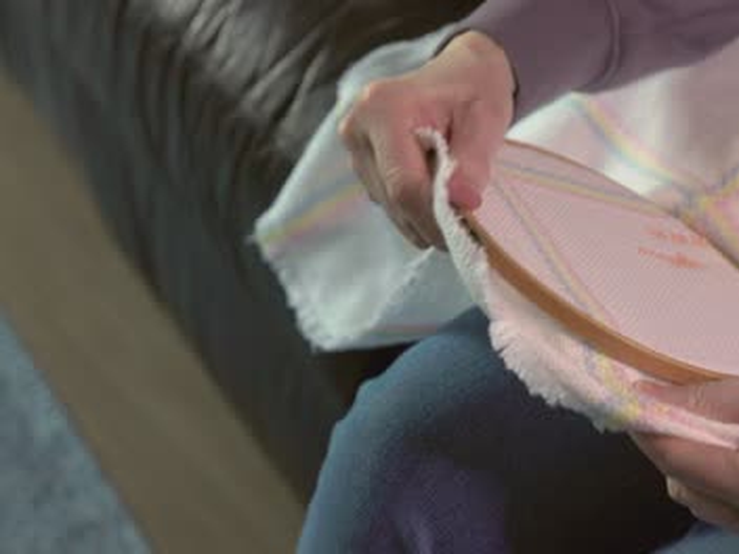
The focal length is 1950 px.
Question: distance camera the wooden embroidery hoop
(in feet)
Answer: 3.4 feet

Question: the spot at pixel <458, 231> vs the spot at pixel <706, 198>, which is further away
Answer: the spot at pixel <706, 198>

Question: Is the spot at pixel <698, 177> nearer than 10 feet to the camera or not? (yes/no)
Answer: yes

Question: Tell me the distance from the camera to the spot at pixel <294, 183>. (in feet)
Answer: 5.0 feet

